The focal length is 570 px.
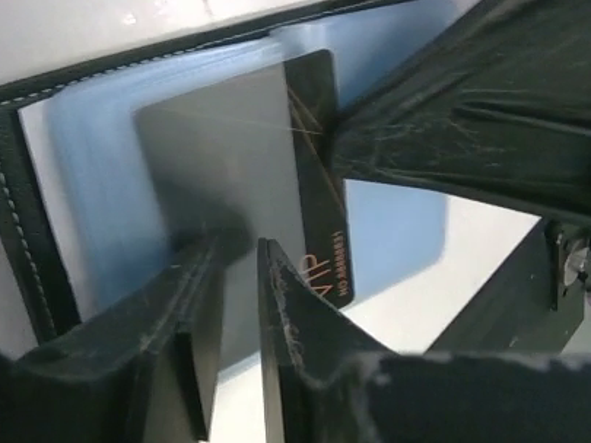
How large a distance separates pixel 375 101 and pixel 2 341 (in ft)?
0.356

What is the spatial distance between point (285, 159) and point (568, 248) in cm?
24.7

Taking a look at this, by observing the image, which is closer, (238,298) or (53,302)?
(53,302)

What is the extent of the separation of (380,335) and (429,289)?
34 mm

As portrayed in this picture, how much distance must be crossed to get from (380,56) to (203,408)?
114 mm

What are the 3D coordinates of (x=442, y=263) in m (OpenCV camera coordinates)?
(0.065, 0.018, 0.260)

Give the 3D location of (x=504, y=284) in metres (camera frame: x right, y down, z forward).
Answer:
(0.109, 0.033, 0.312)

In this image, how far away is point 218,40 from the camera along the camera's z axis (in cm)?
13.8

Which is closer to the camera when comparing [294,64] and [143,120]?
[143,120]

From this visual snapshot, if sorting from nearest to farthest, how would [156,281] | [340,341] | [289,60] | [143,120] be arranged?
[340,341] → [156,281] → [143,120] → [289,60]

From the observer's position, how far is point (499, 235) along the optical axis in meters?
0.292

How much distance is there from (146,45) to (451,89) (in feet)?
0.249

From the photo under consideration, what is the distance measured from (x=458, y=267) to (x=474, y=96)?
0.139 metres

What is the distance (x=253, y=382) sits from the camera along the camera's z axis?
195 mm

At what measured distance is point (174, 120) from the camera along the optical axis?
13.1cm

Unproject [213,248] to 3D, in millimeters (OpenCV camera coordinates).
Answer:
(-19, 6, 130)

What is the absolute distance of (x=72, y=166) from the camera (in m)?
0.117

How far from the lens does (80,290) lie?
127 millimetres

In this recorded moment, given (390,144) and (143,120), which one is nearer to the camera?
(143,120)

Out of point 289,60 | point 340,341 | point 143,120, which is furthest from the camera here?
point 289,60

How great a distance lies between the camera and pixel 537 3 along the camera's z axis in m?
0.136

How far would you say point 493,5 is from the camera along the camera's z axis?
14.3cm

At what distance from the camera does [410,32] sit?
182mm
